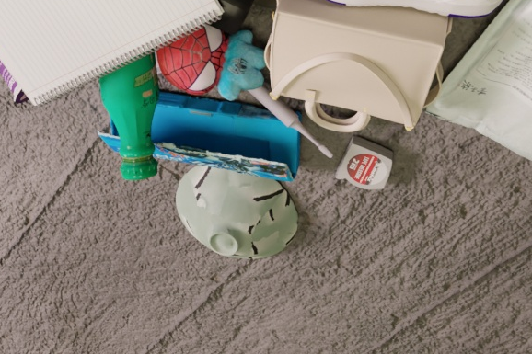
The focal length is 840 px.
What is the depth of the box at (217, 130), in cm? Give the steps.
Edges: (152, 120), (300, 147)
True size ≈ 18.6 cm
Size in the image = √((300 − 152)² + (147 − 120)²) = 150 px
Distance from the camera = focal length × true size / size in the image = 840 × 18.6 / 150 = 104.2 cm
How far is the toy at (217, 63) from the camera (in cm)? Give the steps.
Edges: (155, 55), (265, 67)
True size ≈ 12.7 cm
Size in the image = √((265 − 155)² + (67 − 55)²) = 111 px
Distance from the camera = focal length × true size / size in the image = 840 × 12.7 / 111 = 96.1 cm
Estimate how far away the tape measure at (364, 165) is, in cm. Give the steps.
Edges: (343, 156), (390, 175)
True size ≈ 6.2 cm
Size in the image = √((390 − 343)² + (175 − 156)²) = 51 px
Distance from the camera = focal length × true size / size in the image = 840 × 6.2 / 51 = 102.1 cm
